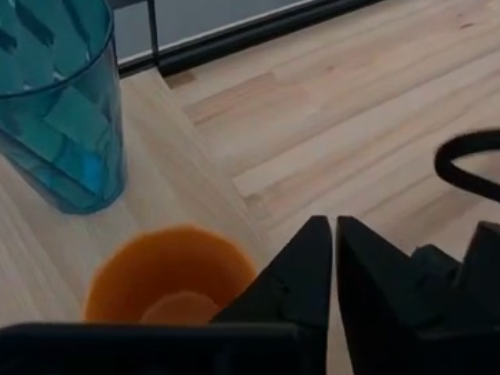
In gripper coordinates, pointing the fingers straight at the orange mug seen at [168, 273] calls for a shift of 89 mm to the left and 106 mm down.
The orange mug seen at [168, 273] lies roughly 200 mm from the fingertips.
